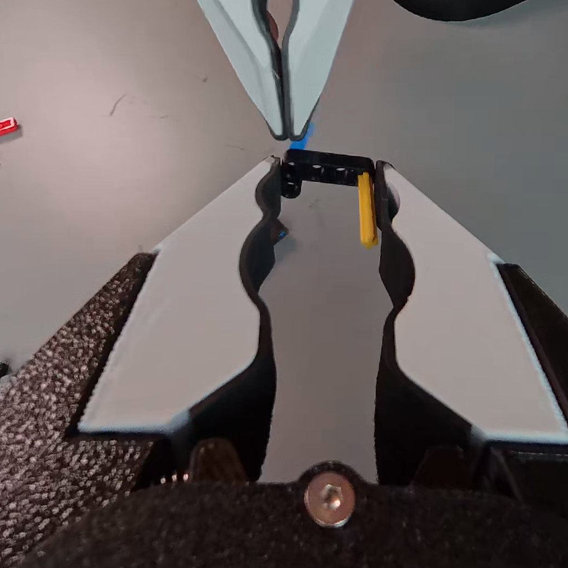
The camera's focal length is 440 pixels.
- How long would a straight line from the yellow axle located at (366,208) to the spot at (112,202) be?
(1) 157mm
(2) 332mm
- (1) 157mm
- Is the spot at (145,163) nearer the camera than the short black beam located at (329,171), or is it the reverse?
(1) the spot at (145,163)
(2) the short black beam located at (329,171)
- (2) the short black beam located at (329,171)
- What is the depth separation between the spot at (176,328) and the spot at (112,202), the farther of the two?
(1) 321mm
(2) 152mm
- (2) 152mm
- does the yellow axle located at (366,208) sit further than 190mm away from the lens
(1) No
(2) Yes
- (1) No
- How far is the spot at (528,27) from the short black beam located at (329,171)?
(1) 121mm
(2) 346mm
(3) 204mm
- (3) 204mm
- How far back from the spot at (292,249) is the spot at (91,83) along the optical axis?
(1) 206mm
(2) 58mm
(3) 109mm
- (2) 58mm
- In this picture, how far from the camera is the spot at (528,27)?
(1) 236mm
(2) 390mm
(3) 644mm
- (1) 236mm
